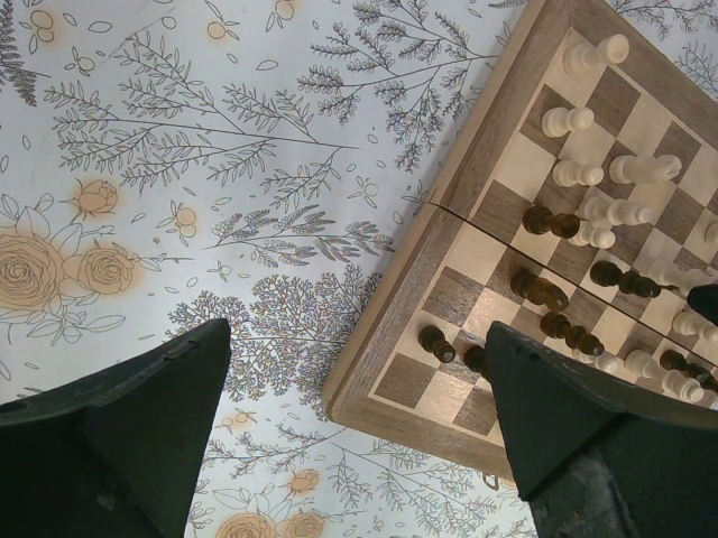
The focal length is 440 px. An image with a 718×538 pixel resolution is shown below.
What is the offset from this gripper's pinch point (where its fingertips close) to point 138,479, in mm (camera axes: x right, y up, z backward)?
(-44, -23, 60)

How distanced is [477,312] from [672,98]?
0.589 ft

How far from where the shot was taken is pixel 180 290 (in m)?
0.249

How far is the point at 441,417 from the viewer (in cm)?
28.4

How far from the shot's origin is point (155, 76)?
22.1cm

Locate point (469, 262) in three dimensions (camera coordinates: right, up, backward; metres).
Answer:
(0.065, 0.006, -0.260)

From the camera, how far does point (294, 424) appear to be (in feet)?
0.944

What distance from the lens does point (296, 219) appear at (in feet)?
0.838

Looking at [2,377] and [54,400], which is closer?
[54,400]

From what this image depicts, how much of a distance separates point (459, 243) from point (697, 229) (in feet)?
0.587

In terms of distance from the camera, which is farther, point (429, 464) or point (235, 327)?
point (429, 464)

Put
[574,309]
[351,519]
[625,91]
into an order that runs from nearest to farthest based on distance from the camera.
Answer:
[625,91], [574,309], [351,519]

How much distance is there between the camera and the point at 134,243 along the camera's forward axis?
23.7 cm

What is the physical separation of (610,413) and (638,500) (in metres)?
0.013

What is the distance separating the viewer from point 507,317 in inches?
10.89

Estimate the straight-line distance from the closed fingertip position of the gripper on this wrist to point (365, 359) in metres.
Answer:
0.115

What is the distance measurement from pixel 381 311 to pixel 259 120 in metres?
0.127

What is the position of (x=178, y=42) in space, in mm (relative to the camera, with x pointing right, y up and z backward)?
(-92, 117, -219)

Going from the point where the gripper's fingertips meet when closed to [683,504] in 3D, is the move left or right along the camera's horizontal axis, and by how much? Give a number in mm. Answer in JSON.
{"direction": "right", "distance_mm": 47}

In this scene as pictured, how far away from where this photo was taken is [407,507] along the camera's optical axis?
32.8cm

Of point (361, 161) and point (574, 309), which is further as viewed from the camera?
point (574, 309)

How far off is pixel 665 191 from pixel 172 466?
32.0cm

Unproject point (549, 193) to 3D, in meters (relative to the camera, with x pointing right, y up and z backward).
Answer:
(0.113, 0.048, -0.262)

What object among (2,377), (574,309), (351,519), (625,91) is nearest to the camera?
(2,377)

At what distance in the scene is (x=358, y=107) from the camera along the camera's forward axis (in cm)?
24.8

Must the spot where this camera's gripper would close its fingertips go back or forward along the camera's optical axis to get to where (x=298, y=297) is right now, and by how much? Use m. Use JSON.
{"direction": "forward", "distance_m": 0.118}

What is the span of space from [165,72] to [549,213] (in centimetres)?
22.1
